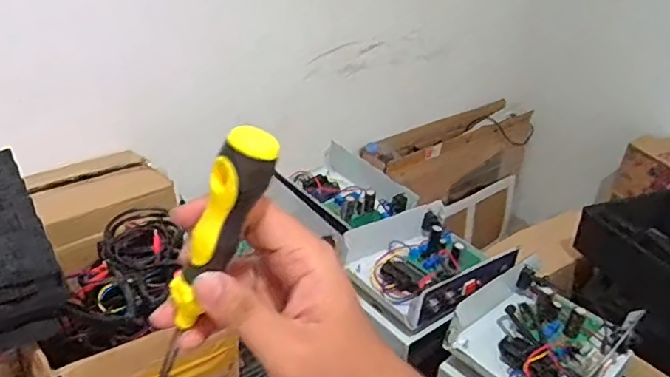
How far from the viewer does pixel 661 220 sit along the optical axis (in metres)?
0.938

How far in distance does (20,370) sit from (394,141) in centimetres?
135.2

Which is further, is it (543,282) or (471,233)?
(471,233)

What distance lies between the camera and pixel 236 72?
1591 mm

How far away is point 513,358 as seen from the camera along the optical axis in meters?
0.614

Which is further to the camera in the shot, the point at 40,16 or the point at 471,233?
the point at 471,233

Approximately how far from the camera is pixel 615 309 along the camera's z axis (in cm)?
86.5

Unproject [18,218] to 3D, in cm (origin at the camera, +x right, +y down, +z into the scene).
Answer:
(-31.4, 3.0, 54.3)

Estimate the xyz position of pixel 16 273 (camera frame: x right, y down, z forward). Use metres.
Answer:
(-0.284, 0.076, 0.488)

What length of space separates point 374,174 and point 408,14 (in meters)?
0.973

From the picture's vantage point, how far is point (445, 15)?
170.7 centimetres

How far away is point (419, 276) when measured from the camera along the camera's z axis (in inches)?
28.97

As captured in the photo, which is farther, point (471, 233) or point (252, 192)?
point (471, 233)

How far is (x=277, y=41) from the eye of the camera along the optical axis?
1527 millimetres

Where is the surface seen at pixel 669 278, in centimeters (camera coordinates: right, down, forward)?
(47.2, 12.7, 78.8)

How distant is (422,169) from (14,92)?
1.218 m

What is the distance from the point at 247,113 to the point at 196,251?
1.381 m

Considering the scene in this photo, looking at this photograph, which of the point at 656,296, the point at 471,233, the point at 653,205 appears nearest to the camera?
the point at 656,296

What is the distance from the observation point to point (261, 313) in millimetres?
280

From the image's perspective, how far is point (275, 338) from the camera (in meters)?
0.279

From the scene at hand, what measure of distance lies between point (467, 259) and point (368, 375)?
1.779 ft

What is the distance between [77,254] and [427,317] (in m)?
0.439

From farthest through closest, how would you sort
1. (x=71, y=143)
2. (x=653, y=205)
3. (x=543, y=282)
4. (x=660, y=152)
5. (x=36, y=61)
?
(x=660, y=152) > (x=71, y=143) > (x=36, y=61) > (x=653, y=205) > (x=543, y=282)
